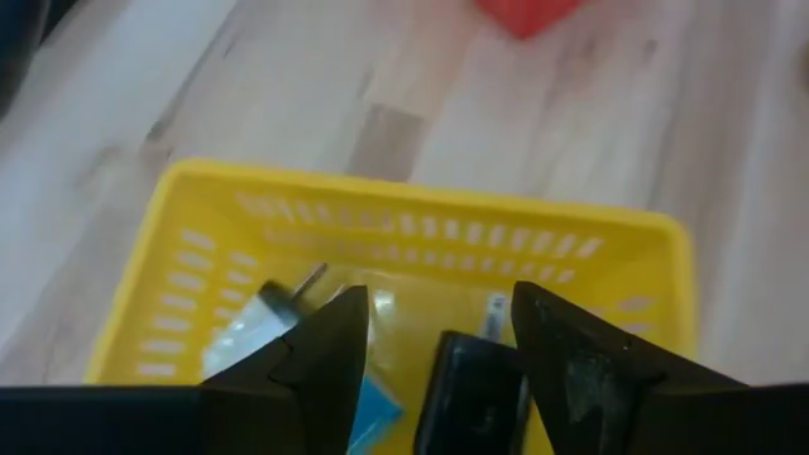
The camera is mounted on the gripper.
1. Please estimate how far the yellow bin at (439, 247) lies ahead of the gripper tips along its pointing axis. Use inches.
About 1.3 inches, forward only.
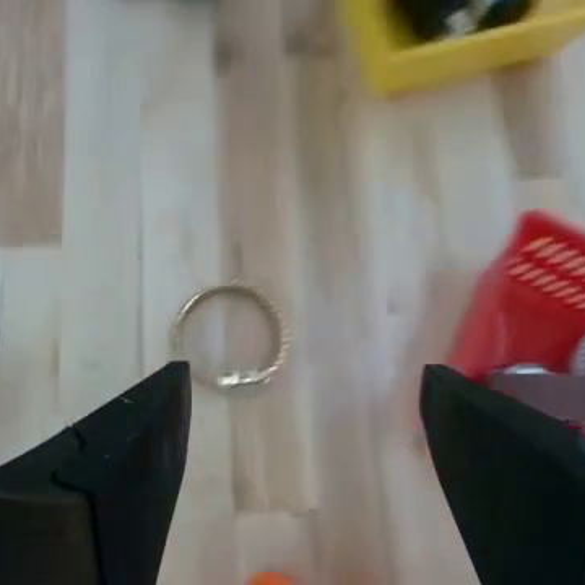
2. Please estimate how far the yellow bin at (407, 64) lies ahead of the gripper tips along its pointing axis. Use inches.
About 8.3 inches, forward only.
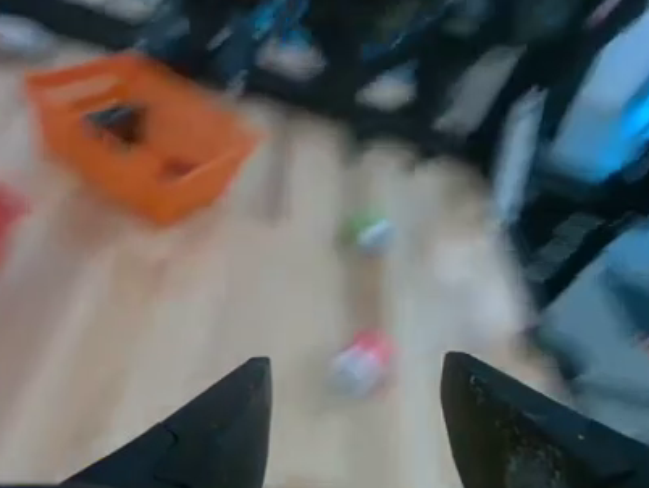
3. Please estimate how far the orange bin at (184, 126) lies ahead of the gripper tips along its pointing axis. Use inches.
About 14.6 inches, forward only.
